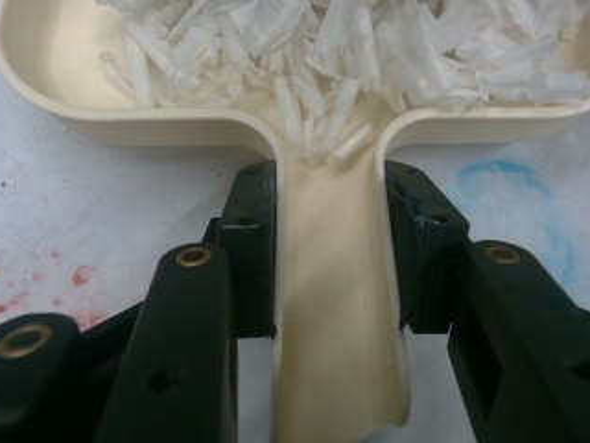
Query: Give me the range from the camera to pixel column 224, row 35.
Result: About 107 mm.
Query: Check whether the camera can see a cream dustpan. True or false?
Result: True.
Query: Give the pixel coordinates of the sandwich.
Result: No sandwich in view.
